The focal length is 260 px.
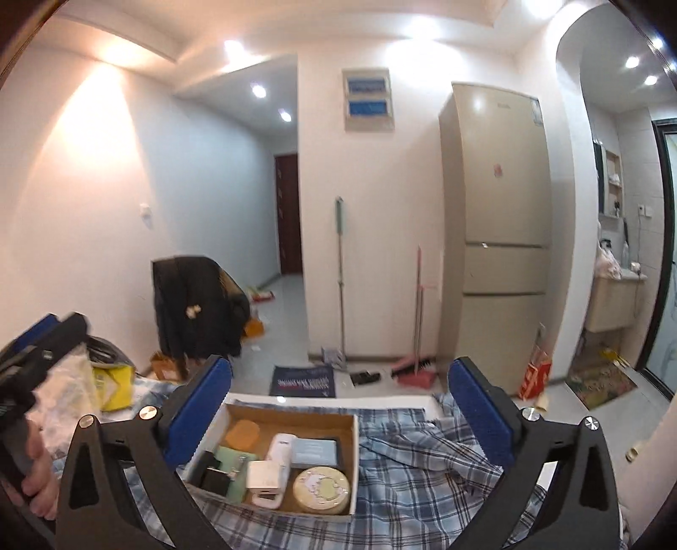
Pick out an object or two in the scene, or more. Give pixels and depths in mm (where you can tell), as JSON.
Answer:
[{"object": "grey-blue box", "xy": [315, 450], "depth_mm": 321}, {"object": "white charger", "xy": [281, 450], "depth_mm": 339}, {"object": "mop", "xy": [340, 275], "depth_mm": 1727}, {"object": "round cartoon tin", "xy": [322, 488], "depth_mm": 248}, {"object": "open cardboard box", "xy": [354, 453]}, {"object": "yellow pack", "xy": [112, 380]}]

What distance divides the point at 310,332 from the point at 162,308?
106.7cm

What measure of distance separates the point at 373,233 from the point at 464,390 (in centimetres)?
160.7

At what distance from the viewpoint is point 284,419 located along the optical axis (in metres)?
0.40

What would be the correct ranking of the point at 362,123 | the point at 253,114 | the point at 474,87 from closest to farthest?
the point at 474,87, the point at 362,123, the point at 253,114

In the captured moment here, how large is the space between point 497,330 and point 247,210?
10.850 ft

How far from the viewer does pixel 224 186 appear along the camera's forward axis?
2796mm

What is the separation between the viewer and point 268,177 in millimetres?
4036

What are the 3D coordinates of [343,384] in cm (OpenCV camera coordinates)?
(4.2, 67.7, 163.9)

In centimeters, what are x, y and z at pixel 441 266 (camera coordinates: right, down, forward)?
(68.6, -10.6, 161.3)

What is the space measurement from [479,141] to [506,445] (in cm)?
130.7

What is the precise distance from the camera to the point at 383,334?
1.80 m

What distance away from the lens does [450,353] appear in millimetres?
1365

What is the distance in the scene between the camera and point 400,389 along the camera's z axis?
155.2cm

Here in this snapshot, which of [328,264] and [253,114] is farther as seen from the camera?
[253,114]

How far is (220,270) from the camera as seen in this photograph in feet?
4.86

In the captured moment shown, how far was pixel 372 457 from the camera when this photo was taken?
13.64 inches

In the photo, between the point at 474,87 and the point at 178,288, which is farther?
the point at 178,288
